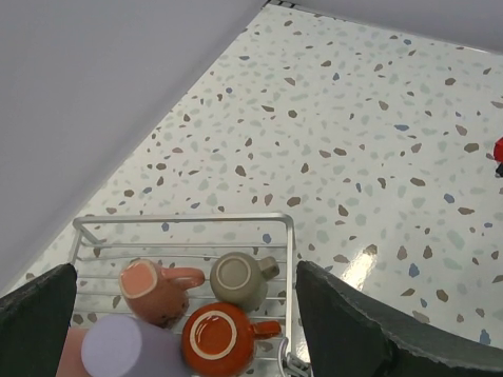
Q1. Sweeping a ruler's edge bottom-to-top across the picture, which object does it meet first, the lavender tumbler at (131, 355) or the beige cup at (238, 277)?
A1. The lavender tumbler

Q2. If you push the lavender tumbler at (131, 355) toward the centre of the photo, on which side of it are you, right or left?
A2. Left

Q3. Would a line sliding down from the top of the photo reach the beige cup at (238, 277) before the orange-red cup at (219, 334)?
A3. Yes

Q4. Suppose someone nudged the beige cup at (238, 277) closer to the gripper. In the camera's view, would it shift left or right?
A4. Left

Q5. Which half of the picture would contain the lavender tumbler at (131, 355), right or left, after a flip that keeps the top and bottom edges where they are?
A5. Right

